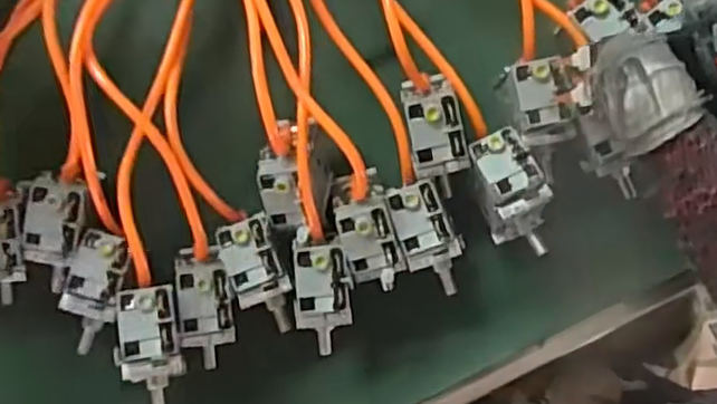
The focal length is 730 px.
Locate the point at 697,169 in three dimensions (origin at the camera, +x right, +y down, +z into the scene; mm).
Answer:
(117, -11, 252)

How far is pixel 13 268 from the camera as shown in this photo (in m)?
0.328

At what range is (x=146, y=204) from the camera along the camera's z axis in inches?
14.79

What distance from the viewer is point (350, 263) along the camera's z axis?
326 mm

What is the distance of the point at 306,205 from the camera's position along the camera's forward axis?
1.040 ft

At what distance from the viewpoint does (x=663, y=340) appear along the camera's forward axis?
0.445 m

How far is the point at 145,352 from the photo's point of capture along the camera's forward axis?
1.011 ft

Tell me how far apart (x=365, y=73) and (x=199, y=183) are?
89mm

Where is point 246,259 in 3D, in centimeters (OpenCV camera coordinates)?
(-5.0, 2.6, 32.8)

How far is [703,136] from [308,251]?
0.163 metres

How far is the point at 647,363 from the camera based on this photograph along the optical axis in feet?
1.455

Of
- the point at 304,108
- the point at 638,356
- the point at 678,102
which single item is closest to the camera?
the point at 678,102

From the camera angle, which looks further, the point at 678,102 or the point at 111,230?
the point at 111,230

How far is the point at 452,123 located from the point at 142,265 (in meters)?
0.150

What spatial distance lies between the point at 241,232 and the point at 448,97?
10.9 centimetres

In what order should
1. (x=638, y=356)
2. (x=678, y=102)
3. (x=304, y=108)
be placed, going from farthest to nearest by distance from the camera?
1. (x=638, y=356)
2. (x=304, y=108)
3. (x=678, y=102)

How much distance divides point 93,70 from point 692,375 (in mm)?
379

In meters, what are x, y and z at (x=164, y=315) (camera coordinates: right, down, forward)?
(-0.084, 0.049, 0.316)

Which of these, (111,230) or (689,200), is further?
(111,230)

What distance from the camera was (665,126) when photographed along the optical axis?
0.825 feet

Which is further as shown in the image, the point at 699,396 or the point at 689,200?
the point at 699,396

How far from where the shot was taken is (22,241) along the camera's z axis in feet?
1.062

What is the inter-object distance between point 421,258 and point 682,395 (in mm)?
220
